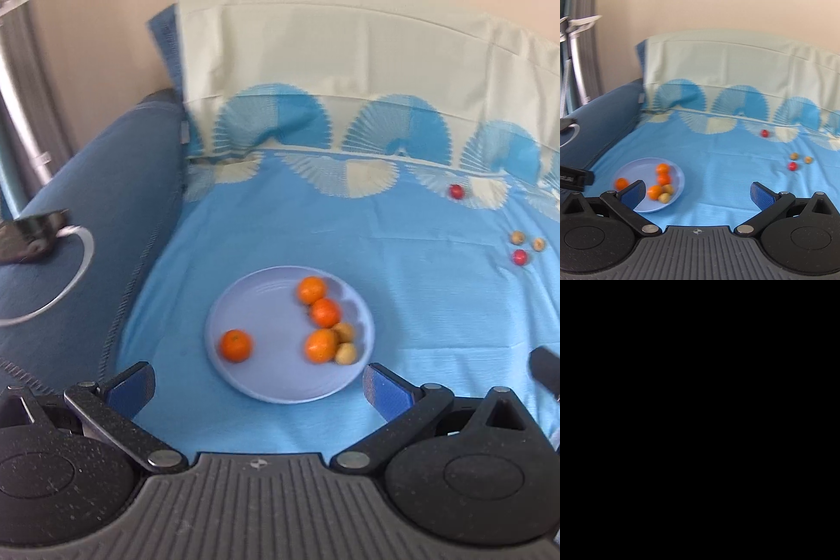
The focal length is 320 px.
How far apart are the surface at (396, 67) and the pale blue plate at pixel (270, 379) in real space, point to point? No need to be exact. about 65 centimetres
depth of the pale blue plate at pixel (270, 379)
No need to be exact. about 34 centimetres
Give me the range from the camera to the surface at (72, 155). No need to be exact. about 83 centimetres
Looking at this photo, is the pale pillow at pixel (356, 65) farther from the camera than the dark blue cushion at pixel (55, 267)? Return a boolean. true
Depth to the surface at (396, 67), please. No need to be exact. about 54 centimetres
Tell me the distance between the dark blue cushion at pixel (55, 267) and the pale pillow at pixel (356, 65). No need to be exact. about 65 centimetres
